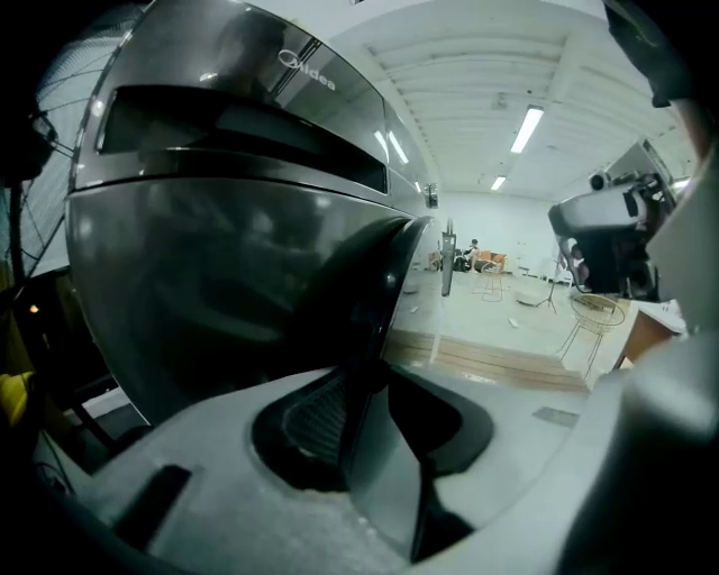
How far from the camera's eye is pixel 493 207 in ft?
14.56

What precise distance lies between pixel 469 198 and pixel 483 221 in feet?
3.06

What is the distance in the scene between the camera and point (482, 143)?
221.6 centimetres

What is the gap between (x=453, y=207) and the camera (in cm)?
504.0

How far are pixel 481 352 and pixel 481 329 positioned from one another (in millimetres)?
510

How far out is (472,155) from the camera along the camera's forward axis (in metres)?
2.75

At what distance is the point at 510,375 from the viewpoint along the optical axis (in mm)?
971

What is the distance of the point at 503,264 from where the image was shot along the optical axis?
4462 mm

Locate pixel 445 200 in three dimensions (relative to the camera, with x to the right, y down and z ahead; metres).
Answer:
(2.784, -2.855, 5.125)

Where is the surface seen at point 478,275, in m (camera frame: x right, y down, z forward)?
(3.198, -0.230, 4.230)

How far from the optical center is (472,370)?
108.2cm

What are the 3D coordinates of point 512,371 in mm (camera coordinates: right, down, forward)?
(1198, 704, 1012)

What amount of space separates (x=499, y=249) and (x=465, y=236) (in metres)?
1.19

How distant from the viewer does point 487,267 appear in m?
4.63

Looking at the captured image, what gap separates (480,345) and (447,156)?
3.92 metres

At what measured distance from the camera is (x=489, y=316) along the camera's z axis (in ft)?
6.55

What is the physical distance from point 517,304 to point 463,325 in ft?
5.12
